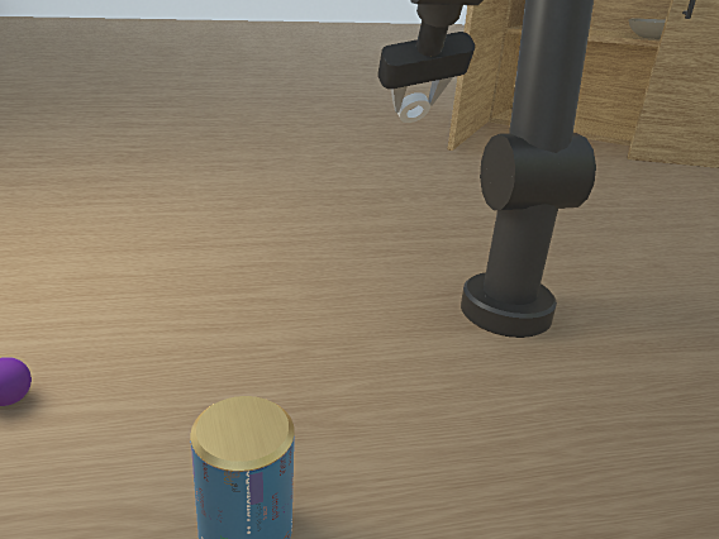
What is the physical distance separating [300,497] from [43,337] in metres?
0.38

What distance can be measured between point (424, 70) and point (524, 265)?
1.412ft

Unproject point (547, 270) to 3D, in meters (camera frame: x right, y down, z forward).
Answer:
(0.285, 0.001, 0.922)

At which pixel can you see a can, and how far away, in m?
(243, 481), 0.391 m

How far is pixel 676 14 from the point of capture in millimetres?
1331

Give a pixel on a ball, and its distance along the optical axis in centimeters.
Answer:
(4, 381), 54.1 centimeters

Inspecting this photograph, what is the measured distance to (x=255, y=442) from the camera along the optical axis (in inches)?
15.90

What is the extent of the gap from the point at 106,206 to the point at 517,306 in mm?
728

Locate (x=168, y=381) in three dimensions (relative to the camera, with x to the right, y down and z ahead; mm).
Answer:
(-205, 121, 619)

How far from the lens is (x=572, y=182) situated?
672mm

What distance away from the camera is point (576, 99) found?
2.162 feet

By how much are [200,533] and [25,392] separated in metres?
0.26

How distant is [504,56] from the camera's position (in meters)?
1.70

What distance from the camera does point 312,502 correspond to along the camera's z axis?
0.50m

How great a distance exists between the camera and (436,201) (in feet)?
3.79

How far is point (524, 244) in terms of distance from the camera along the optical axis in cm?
71.2
